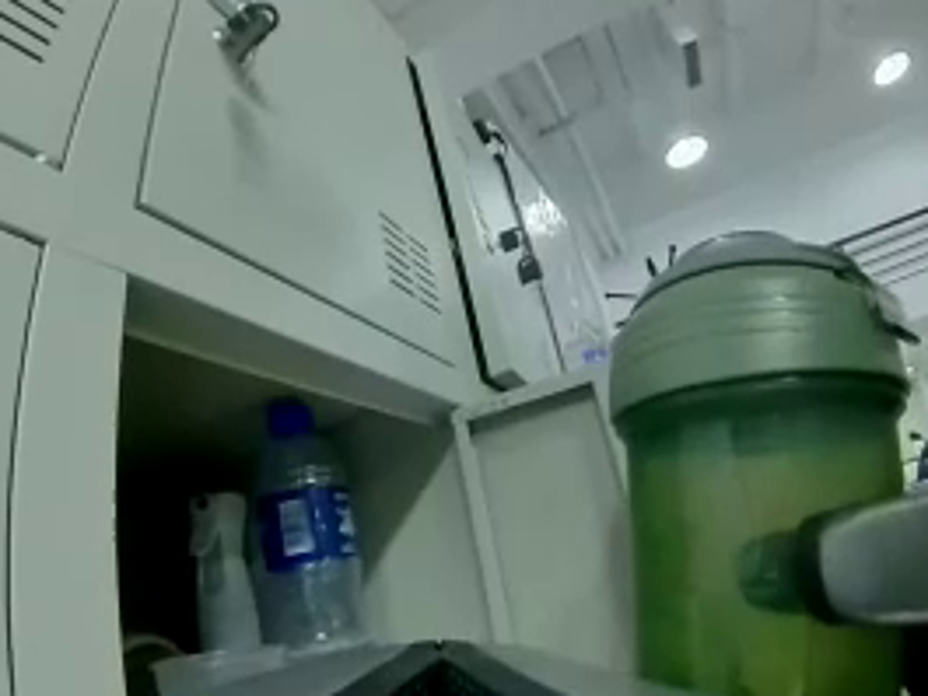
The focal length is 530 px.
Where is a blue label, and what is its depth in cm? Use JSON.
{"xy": [306, 522], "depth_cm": 31.2}
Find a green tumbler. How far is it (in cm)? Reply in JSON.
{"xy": [758, 368], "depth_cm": 11.1}
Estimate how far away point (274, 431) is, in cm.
35.3
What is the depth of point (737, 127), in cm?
444.5
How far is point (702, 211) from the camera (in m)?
5.31
